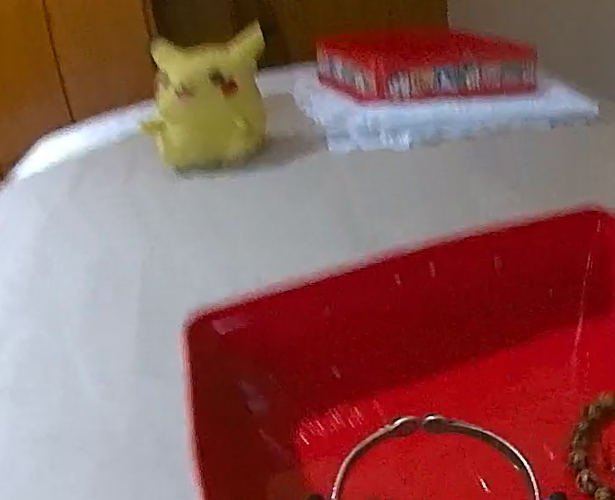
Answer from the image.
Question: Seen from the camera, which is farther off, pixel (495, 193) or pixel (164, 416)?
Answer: Pixel (495, 193).

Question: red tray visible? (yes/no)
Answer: Yes.

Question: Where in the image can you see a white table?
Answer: (40, 384)

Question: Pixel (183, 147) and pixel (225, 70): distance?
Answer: 9.8 cm.

